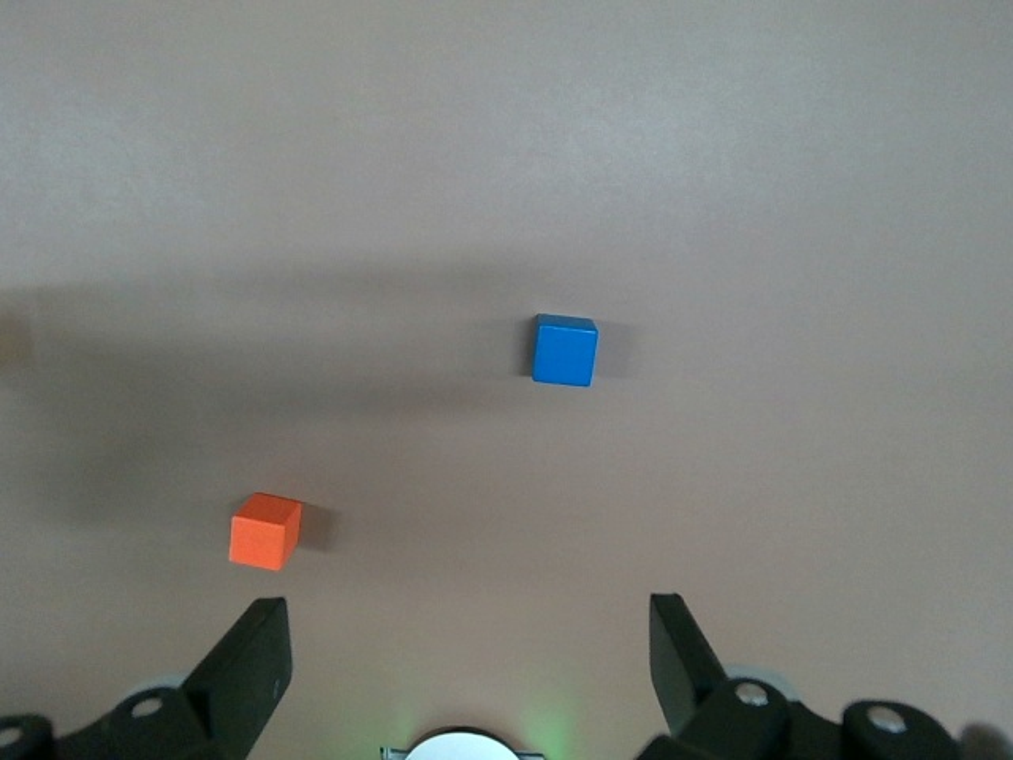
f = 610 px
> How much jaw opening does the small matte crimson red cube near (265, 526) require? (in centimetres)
6.1 centimetres
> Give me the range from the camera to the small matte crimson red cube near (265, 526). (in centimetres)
56.5 centimetres
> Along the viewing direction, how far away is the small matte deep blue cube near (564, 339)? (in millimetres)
510 millimetres
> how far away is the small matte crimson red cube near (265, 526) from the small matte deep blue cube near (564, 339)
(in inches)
12.8 inches
